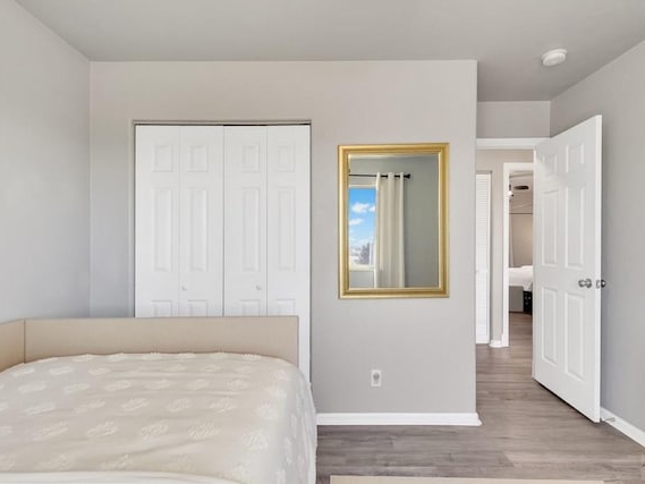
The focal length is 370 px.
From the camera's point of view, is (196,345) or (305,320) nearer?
(196,345)

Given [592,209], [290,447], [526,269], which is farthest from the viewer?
[526,269]

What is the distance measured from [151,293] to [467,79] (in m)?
2.56

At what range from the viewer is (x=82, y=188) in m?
2.45

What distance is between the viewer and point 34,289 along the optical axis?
203 centimetres

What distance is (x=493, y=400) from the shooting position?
285 centimetres

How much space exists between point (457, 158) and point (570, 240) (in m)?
1.04

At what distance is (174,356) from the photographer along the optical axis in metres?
1.77

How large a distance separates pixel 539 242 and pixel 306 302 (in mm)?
2023

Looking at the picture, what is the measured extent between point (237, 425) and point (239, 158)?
186cm

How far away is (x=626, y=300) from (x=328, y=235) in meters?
1.96

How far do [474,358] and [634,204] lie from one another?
4.55 feet

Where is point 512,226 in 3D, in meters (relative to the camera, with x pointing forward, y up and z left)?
(8.66, 0.37, -4.41)

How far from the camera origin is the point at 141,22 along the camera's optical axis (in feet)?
6.73

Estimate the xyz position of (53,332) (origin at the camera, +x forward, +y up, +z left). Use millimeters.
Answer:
(1898, -460, 1362)

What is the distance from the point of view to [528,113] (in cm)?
322

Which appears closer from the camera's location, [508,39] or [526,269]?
[508,39]

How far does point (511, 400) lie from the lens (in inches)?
112

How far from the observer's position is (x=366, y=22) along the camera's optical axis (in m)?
2.04

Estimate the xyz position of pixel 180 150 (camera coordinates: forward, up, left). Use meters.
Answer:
(2.55, 0.62, 0.96)

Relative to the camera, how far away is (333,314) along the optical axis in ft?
8.31

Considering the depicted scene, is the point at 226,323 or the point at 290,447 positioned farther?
the point at 226,323

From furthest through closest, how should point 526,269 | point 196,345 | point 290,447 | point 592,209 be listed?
point 526,269
point 592,209
point 196,345
point 290,447
